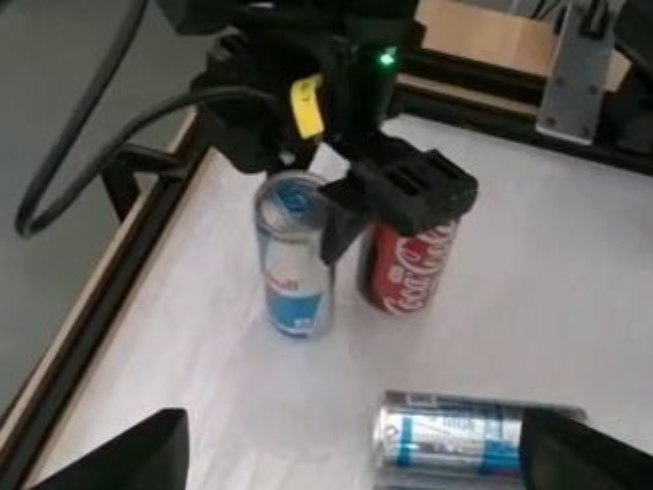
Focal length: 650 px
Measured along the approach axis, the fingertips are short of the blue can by 30.1 cm.
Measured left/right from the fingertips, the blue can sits 0.9 cm to the left.
